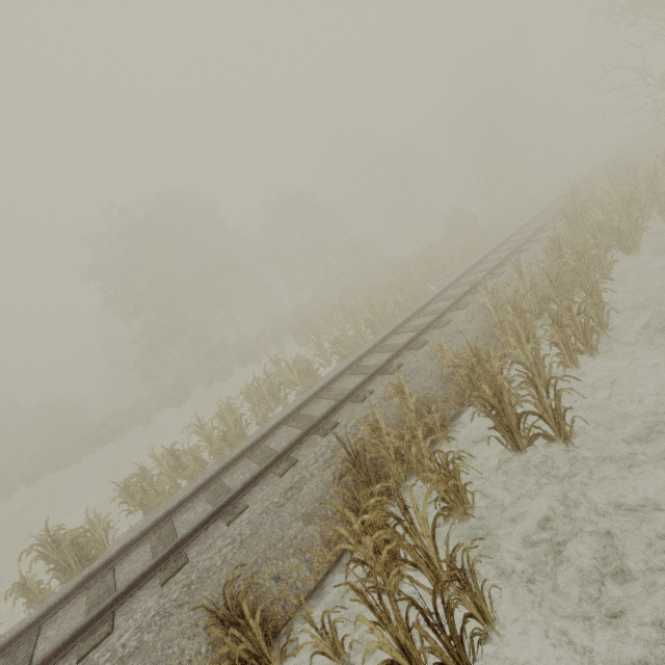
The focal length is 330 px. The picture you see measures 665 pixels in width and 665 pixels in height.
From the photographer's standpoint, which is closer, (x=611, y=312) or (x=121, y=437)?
(x=611, y=312)

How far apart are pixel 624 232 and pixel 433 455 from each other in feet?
32.4

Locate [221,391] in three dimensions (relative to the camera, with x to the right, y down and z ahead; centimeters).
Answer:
(-726, 385, 2181)

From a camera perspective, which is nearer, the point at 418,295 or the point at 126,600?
the point at 126,600

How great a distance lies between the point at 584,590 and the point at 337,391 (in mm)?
6275

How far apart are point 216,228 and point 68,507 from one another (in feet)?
76.4

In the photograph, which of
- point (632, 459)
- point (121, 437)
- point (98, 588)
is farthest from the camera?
point (121, 437)

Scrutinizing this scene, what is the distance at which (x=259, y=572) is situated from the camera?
4.89 m

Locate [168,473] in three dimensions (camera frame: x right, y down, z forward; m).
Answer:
(-5.01, 4.31, 10.18)

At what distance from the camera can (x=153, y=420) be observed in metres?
24.0

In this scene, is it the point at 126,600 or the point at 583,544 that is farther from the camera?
the point at 126,600

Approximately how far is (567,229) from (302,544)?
39.5 feet

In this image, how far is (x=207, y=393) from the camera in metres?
23.5

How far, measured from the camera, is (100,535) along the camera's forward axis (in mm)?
8562

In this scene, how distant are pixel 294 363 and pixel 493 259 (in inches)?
378

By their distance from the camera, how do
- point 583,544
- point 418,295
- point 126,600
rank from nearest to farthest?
1. point 583,544
2. point 126,600
3. point 418,295

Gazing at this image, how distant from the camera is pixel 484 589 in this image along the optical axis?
406 cm

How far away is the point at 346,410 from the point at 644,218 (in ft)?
41.2

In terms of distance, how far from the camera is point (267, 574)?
4855mm

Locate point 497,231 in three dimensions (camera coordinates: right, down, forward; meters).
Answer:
(9.49, -5.84, 19.16)

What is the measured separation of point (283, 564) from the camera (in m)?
4.93

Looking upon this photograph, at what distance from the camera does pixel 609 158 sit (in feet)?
81.3

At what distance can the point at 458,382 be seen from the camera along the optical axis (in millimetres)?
7129
